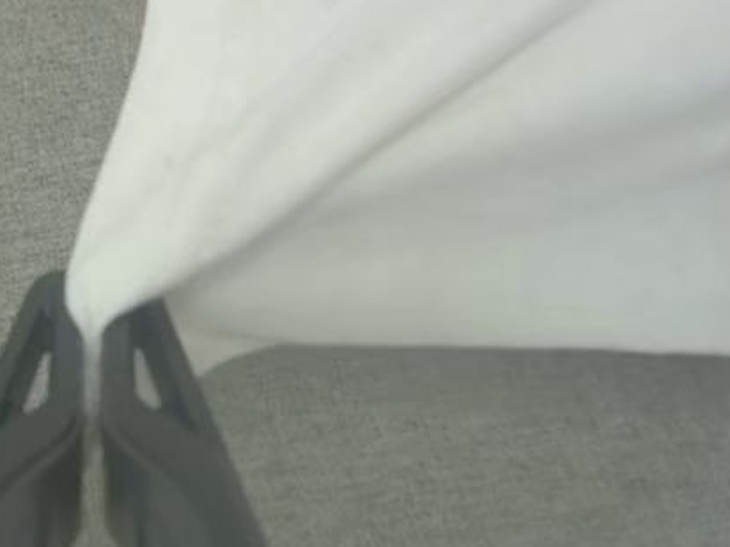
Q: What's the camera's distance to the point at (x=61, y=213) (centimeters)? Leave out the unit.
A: 18.7
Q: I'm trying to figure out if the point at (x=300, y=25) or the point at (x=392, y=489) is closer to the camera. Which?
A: point at (x=300, y=25)
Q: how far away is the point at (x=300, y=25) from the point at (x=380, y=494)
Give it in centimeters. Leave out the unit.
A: 9.8
